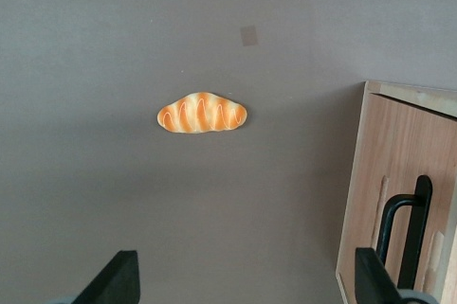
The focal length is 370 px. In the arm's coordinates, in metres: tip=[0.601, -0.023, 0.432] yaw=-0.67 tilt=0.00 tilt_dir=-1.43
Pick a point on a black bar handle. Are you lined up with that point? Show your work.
Black bar handle: at (417, 225)
Going straight down, the gripper lands at: (262, 107)
Offset right in the image ≈ 0.148 m
Offset up in the image ≈ -0.076 m
Image right, in the arm's axes = (cos(yaw), sin(yaw)) = (cos(-0.67), sin(-0.67)) = (0.784, -0.621)
Image up, in the arm's axes = (-sin(yaw), cos(yaw)) = (0.621, 0.784)
Move = offset right × image right + offset up × image up = 0.148 × (0.784, -0.621) + (-0.076) × (0.621, 0.784) = (0.069, -0.151) m
Target = tip + move = (0.601, -0.023) + (0.069, -0.151) = (0.670, -0.174) m
Distance to move = √(0.069² + (-0.151)²) = 0.166 m
Lined up (within 0.02 m)? 0.166 ≥ 0.02, so no
